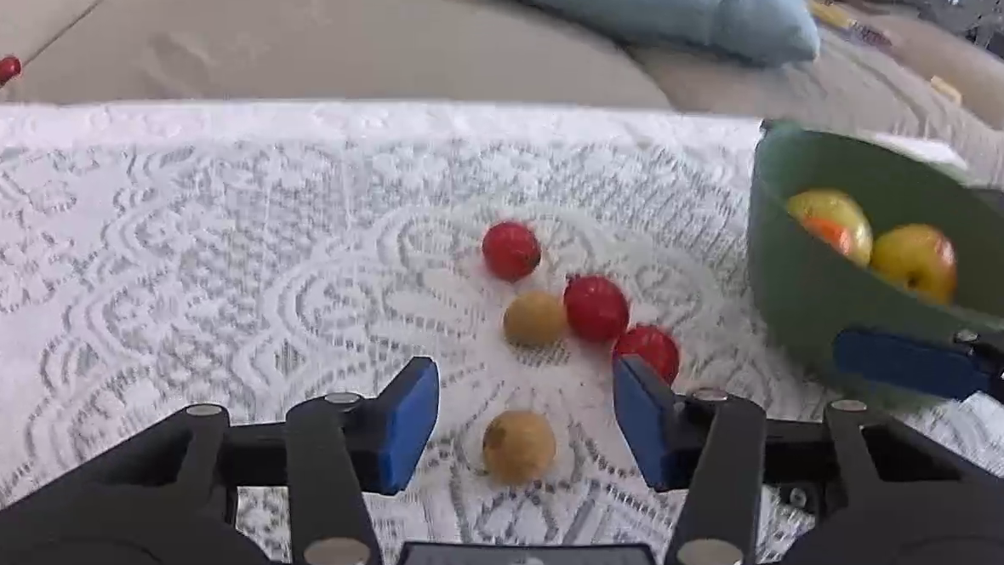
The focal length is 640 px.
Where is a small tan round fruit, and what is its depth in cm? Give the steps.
Location: (520, 444)
Edge pixels: (483, 448), (556, 448)
Span in the image = 556 - 483 = 73 px
True span: about 2.6 cm
Distance from the camera = focal length * true span / span in the image = 640 * 2.6 / 73 = 22.8 cm
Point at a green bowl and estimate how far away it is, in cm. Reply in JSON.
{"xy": [808, 290], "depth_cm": 26.4}
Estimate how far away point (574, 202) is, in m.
0.407
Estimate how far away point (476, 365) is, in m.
0.271
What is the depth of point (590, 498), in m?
0.220
